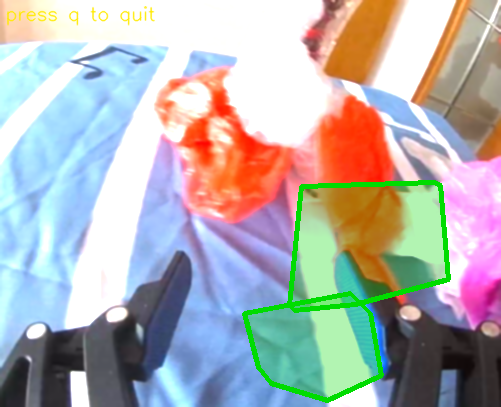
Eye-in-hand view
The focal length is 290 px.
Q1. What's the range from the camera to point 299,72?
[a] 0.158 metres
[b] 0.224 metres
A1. a

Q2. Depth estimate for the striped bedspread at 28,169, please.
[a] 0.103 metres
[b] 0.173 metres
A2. b

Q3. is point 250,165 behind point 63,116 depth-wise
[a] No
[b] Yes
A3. a

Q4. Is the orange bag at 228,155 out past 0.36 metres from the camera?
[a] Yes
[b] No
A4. b

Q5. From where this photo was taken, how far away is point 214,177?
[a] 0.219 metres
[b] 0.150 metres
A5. b

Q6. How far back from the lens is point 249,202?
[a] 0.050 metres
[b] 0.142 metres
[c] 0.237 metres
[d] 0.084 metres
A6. b

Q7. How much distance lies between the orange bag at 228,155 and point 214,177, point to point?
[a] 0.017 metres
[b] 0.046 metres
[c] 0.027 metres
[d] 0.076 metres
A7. a

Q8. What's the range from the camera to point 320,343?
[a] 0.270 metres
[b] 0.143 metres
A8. b

